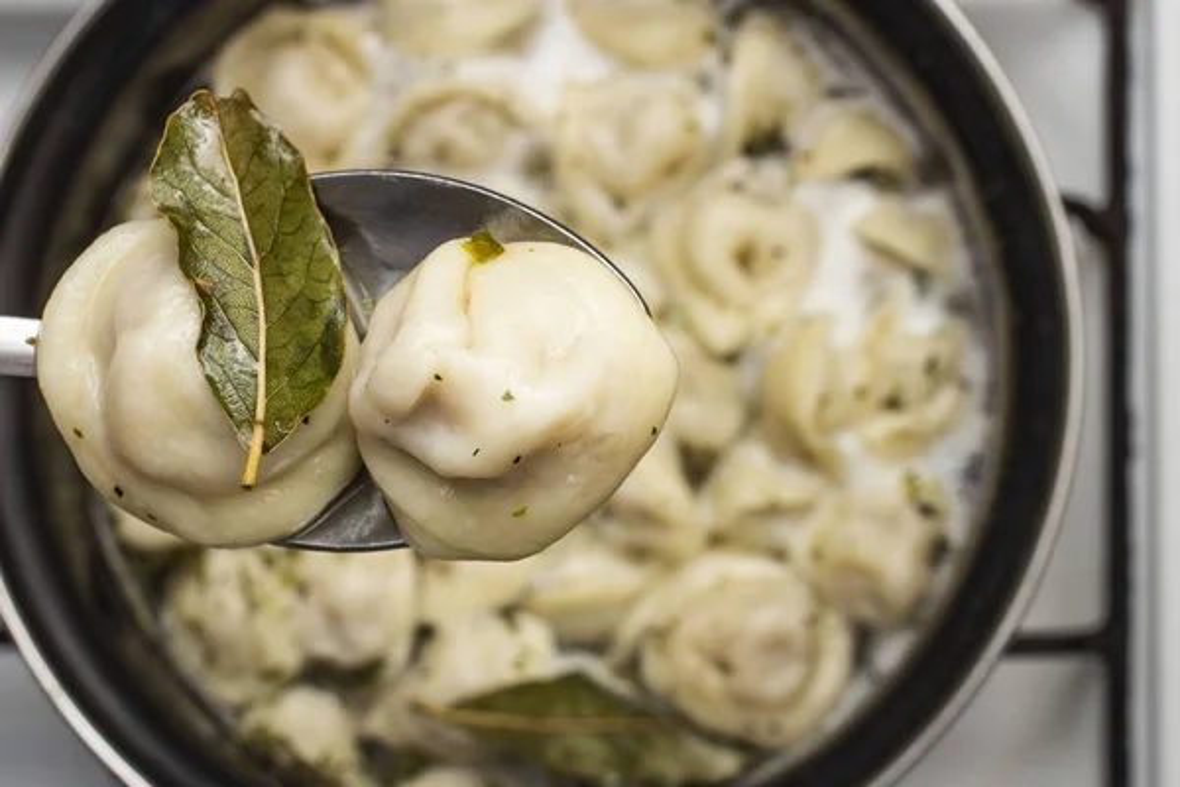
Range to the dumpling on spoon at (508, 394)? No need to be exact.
205 mm
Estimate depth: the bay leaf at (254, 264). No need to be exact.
207 mm
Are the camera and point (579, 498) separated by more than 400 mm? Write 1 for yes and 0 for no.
0
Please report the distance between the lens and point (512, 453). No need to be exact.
205 mm
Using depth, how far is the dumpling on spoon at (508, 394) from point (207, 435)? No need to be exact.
35 mm
